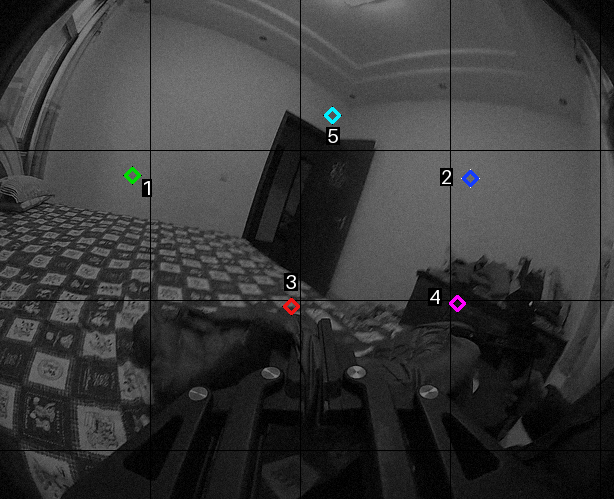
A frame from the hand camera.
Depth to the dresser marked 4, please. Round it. 117 centimetres
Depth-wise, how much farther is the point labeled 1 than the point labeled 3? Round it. 77 centimetres
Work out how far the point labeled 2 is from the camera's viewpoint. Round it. 154 centimetres
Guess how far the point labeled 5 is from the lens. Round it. 278 centimetres
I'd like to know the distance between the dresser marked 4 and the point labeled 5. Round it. 281 centimetres
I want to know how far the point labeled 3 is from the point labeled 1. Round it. 194 centimetres
